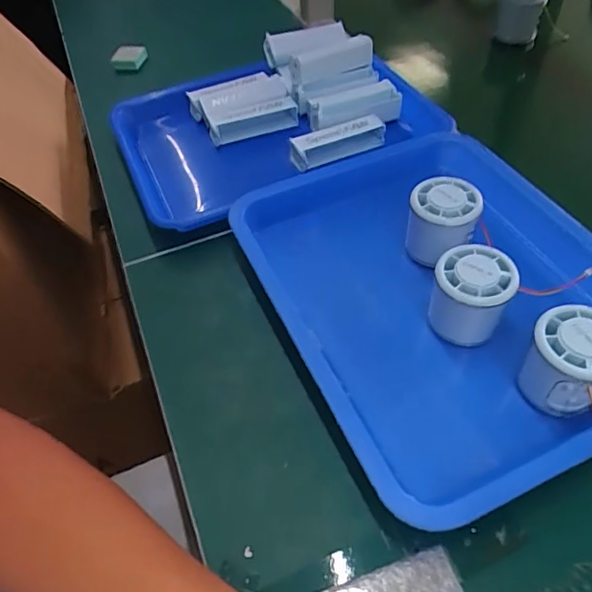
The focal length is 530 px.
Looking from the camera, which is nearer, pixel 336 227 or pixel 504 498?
pixel 504 498

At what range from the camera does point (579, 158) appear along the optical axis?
138.3cm

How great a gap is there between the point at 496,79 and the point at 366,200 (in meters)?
0.396

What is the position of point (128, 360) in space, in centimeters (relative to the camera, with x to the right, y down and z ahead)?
(-24.0, 9.2, 75.4)

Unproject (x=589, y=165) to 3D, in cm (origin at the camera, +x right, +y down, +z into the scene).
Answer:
(77.5, -34.5, 139.0)

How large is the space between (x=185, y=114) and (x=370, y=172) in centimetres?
27.2

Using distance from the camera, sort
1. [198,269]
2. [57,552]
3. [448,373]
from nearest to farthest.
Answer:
1. [57,552]
2. [448,373]
3. [198,269]

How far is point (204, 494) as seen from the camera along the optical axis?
350 millimetres

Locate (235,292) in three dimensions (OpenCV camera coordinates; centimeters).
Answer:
(-5.4, -0.3, 46.7)

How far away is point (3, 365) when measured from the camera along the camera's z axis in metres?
0.620

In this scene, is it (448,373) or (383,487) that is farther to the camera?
(448,373)

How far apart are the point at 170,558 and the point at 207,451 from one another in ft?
0.273

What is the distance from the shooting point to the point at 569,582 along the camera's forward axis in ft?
0.996

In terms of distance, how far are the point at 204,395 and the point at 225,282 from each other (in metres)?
0.114

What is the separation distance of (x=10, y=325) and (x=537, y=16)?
0.784 metres

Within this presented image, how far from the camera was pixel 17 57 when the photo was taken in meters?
0.685

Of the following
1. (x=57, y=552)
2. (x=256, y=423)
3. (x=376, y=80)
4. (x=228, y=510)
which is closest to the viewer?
(x=57, y=552)

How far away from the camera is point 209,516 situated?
33.9 cm

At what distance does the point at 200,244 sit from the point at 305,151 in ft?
0.480

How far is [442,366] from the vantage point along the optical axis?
1.393 feet

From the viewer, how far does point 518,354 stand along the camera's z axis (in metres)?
0.398

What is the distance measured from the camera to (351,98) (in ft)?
1.941
